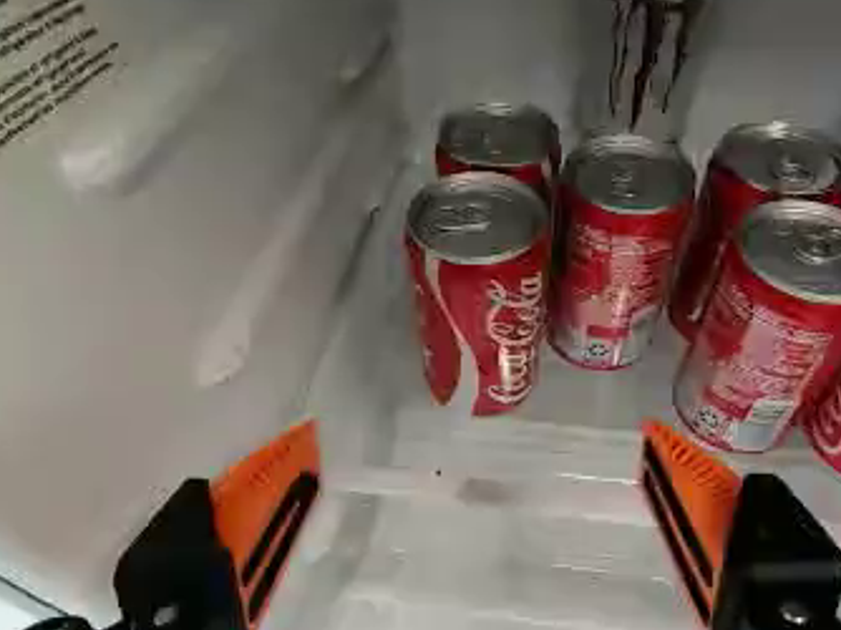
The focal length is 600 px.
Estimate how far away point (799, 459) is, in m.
0.269
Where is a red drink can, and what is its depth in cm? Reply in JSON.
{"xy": [807, 268], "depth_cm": 21.0}
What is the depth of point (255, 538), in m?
0.142
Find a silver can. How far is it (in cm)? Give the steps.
Position in the image: (648, 13)
Endpoints: (586, 8), (710, 30)
Size in pixels = √((710 − 586)² + (30 − 8)²) = 126 px
True size ≈ 6.7 cm
Depth = focal length × true size ÷ size in pixels = 600 × 6.7 ÷ 126 = 31.9 cm
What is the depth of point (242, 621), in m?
0.130
